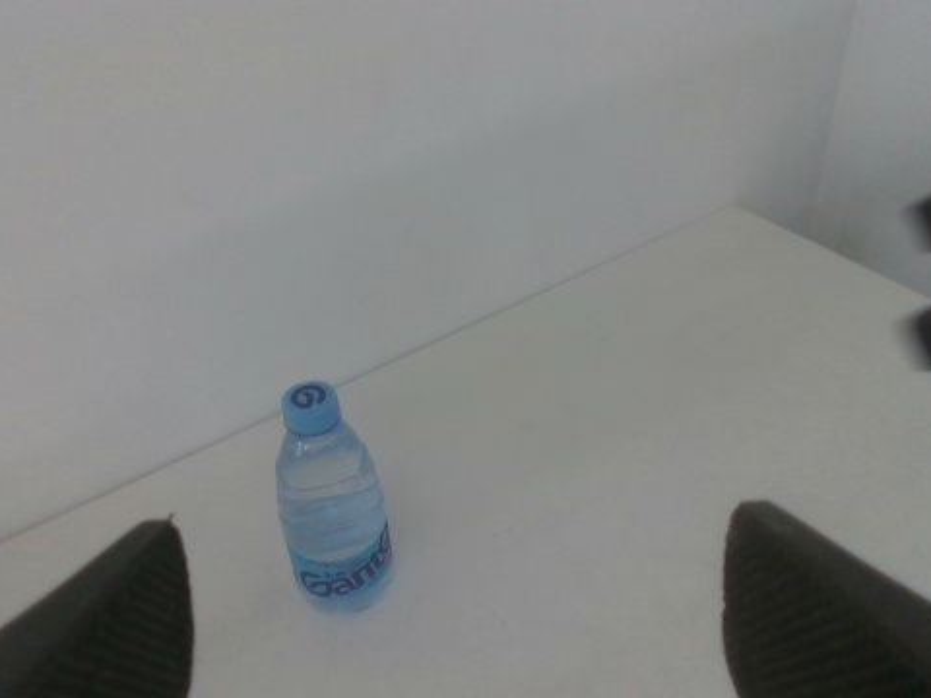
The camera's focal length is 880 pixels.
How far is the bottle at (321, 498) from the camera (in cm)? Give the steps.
Actual span: about 6.0 cm
Edges: (278, 507), (379, 487)
Apparent span = sqrt((379 - 278)^2 + (507 - 487)^2) = 103 px
Distance from the camera = focal length * actual span / apparent span = 880 * 6.0 / 103 = 51.3 cm
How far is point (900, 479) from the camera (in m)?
0.614
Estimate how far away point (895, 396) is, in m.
0.677
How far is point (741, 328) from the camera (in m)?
0.758
